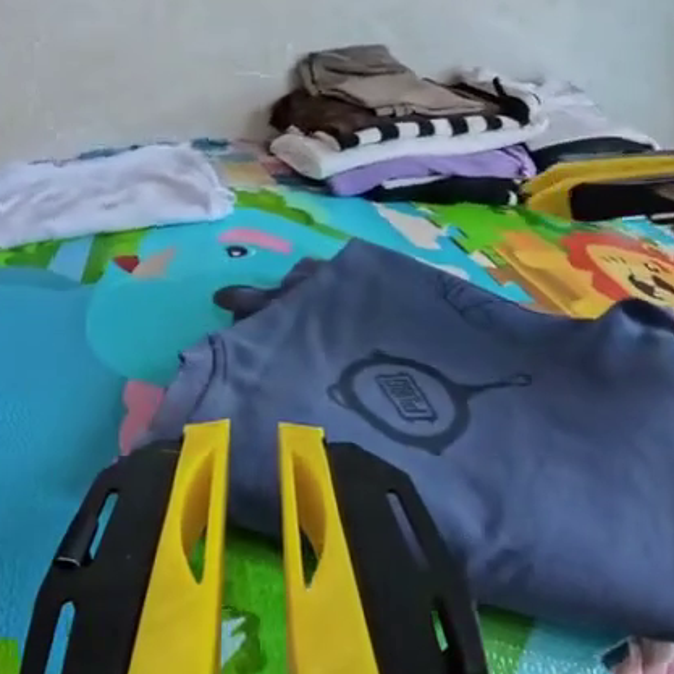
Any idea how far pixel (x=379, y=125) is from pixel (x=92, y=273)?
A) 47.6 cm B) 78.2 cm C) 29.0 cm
A
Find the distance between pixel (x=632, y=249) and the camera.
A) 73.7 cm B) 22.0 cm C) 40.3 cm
A
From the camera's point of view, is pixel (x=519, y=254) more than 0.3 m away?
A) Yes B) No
A
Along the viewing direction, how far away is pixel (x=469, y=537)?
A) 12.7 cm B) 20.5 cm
B
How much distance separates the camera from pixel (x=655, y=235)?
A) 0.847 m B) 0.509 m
A
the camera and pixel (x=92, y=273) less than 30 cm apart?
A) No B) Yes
A
